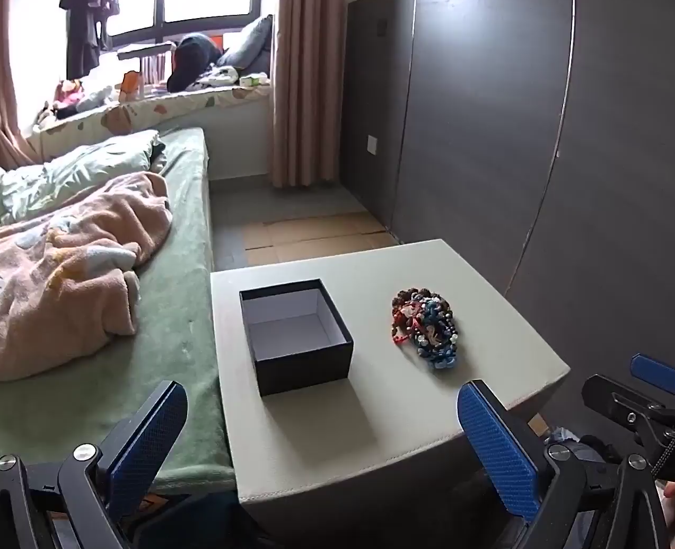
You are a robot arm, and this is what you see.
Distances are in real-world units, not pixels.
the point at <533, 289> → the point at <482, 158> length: 42 cm
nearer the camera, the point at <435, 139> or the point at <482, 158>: the point at <482, 158>
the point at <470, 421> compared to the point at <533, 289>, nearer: the point at <470, 421>
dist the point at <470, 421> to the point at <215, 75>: 215 cm
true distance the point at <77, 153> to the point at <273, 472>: 117 cm
